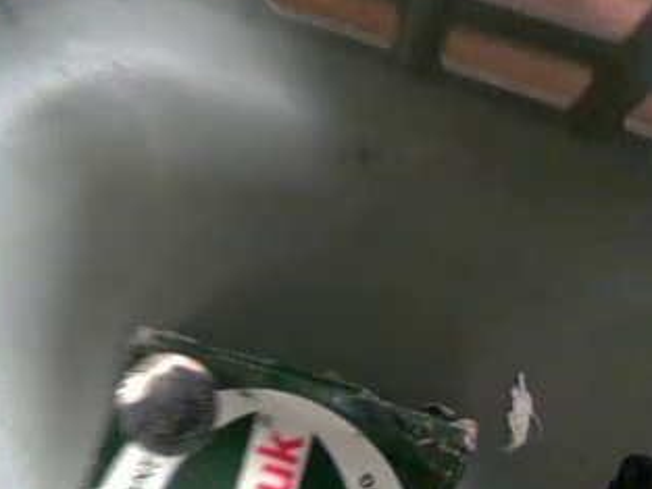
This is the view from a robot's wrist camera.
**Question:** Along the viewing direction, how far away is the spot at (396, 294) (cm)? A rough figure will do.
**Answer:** Approx. 14 centimeters

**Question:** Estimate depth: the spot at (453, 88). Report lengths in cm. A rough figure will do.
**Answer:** Approx. 14 centimeters

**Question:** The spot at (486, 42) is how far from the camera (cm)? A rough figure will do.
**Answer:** Approx. 12 centimeters

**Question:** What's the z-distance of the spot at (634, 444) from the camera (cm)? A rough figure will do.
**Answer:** Approx. 14 centimeters

